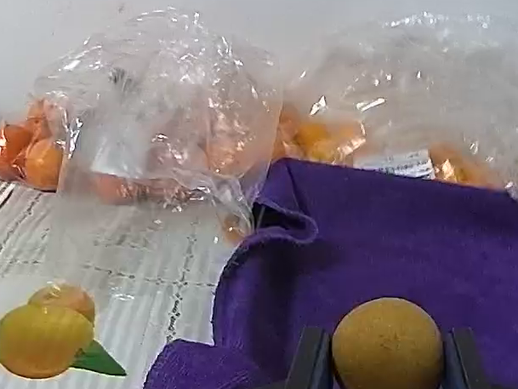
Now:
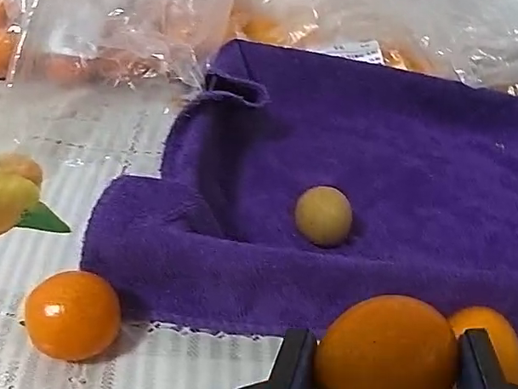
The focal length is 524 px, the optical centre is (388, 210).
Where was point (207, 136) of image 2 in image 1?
[258, 283]
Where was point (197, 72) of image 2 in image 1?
[245, 204]
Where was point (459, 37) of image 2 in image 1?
[510, 139]
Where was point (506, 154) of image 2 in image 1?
out of view
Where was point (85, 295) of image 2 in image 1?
out of view
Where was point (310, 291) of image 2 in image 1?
out of view
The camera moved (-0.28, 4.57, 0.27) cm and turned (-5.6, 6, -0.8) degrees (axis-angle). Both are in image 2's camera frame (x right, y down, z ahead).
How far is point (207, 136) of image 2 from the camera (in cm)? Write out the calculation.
Match in image 1: (258, 283)
Lens distortion: too large to triangulate
Depth by eye ≈ 23.9 cm
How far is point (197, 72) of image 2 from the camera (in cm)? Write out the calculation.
Match in image 1: (245, 204)
Lens distortion: too large to triangulate
Depth by eye ≈ 29.0 cm
